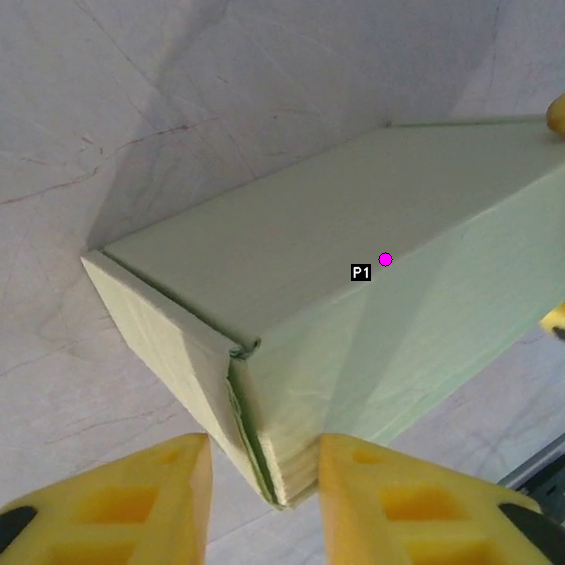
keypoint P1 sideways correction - 1 inch to the right
